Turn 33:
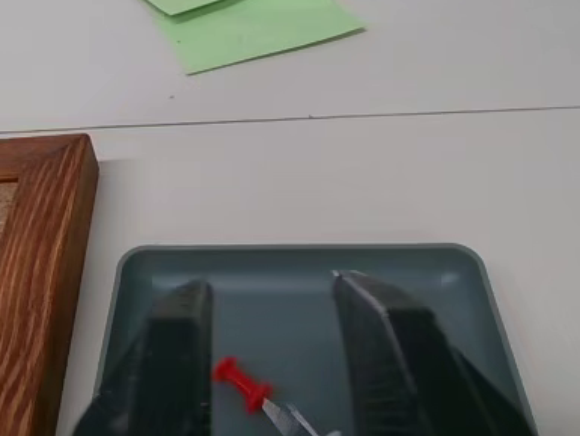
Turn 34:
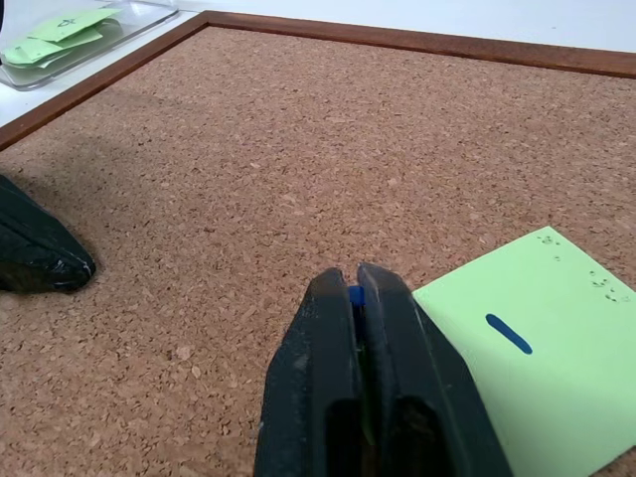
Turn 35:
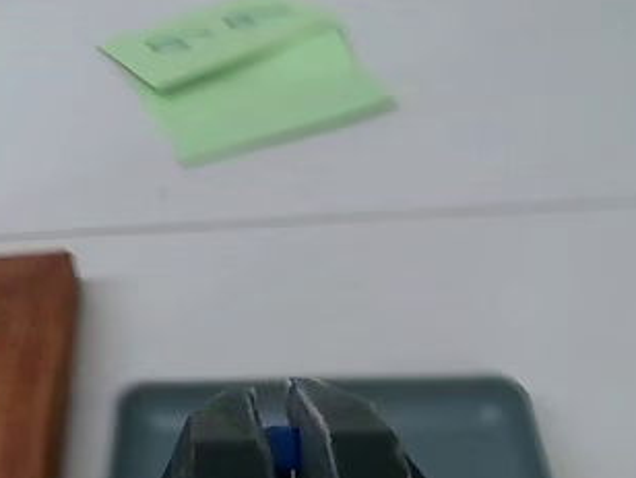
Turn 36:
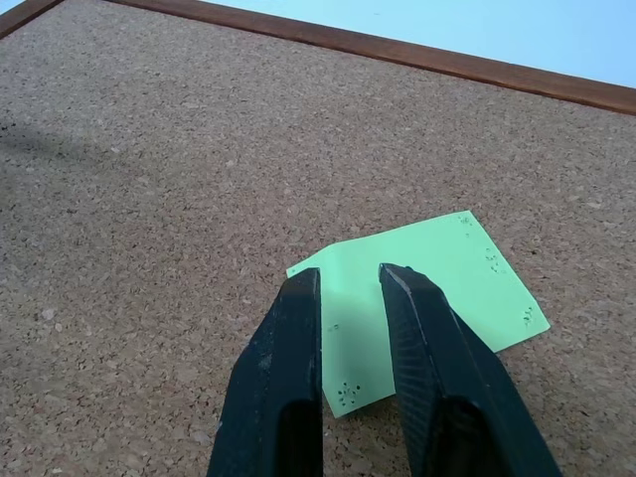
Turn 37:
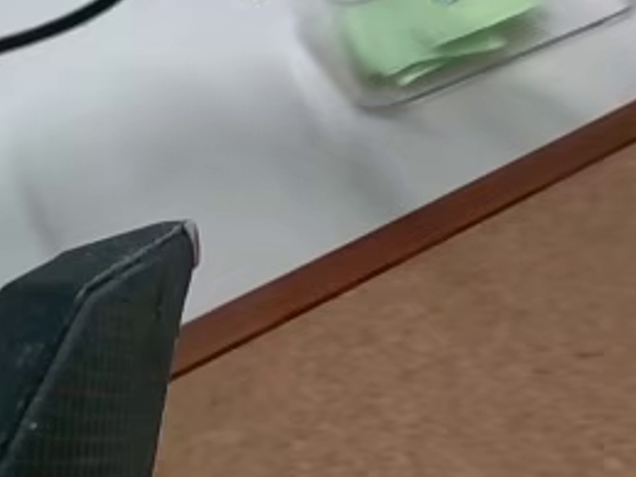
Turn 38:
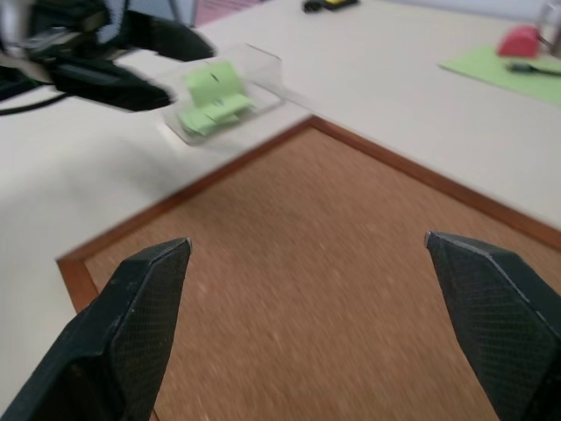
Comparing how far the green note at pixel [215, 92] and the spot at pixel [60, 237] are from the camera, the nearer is the spot at pixel [60, 237].
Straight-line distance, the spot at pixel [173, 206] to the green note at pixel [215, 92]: 189 mm.
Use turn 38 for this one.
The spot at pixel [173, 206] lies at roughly 321 mm from the camera.
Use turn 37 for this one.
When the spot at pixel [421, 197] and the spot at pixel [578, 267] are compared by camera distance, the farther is the spot at pixel [421, 197].
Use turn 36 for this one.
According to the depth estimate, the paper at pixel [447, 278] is 130 mm from the camera.
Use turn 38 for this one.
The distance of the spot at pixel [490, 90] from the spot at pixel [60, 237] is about 503 mm.
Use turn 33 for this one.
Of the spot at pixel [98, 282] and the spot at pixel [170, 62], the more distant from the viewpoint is the spot at pixel [170, 62].
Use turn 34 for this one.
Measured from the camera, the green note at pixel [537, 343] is 91 mm away.
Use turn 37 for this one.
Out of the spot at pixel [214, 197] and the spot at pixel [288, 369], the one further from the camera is the spot at pixel [214, 197].
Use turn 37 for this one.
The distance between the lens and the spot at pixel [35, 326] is 74 mm.
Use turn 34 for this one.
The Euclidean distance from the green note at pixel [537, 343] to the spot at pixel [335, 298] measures 51 mm.
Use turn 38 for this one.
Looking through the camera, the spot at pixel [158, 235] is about 296 mm away.
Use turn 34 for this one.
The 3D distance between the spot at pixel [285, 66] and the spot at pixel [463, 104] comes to 97 mm.
